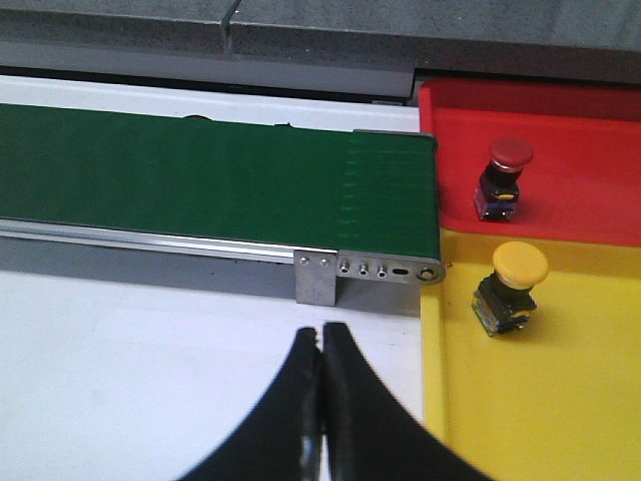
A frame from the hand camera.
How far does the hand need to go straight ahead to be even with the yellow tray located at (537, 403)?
Approx. 19.4cm
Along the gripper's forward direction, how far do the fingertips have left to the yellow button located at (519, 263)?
Approx. 22.2cm
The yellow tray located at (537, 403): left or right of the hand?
Right
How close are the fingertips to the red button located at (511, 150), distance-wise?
Approx. 37.0cm
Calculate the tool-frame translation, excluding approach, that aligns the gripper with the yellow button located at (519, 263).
Right 13.7cm and down 7.4cm
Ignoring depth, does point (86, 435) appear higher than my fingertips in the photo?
No
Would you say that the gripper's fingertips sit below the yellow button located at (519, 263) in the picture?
Yes
